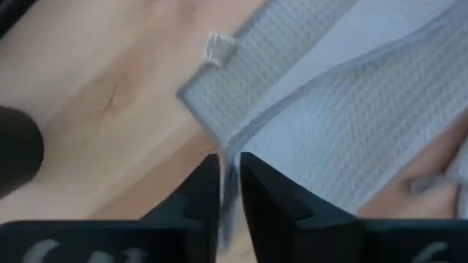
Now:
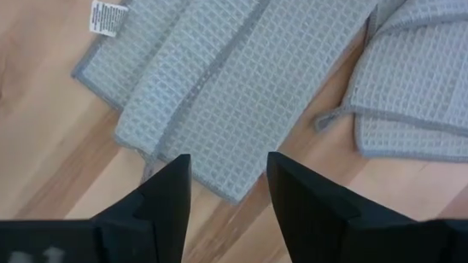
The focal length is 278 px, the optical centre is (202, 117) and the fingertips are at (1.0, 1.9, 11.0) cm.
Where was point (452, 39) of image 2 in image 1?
out of view
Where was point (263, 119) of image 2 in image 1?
[352, 171]
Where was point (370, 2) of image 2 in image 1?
out of view
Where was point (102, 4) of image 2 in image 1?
[217, 35]
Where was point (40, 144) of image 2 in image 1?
[135, 150]
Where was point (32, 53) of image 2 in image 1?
[145, 69]
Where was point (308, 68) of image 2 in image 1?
[412, 128]
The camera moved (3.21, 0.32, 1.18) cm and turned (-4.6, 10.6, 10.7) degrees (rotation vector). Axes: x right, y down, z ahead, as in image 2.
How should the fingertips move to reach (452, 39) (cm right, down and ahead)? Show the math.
In image 1: out of view, so can't triangulate
Depth by eye ≈ 23.2 cm
Right of the camera ≈ 21.2 cm
Down from the camera ≈ -6.6 cm
Offset = (right, down, depth) - fingertips = (21.2, -6.6, 23.2) - (1.0, 1.9, 11.0) = (20.2, -8.5, 12.2) cm
Between the fingers? no
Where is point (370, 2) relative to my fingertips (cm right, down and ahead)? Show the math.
In image 1: out of view, so can't triangulate
Depth by eye ≈ 21.5 cm
Right of the camera ≈ 13.2 cm
Down from the camera ≈ -9.0 cm
Offset = (right, down, depth) - fingertips = (13.2, -9.0, 21.5) - (1.0, 1.9, 11.0) = (12.2, -10.9, 10.5) cm
Between the fingers? no
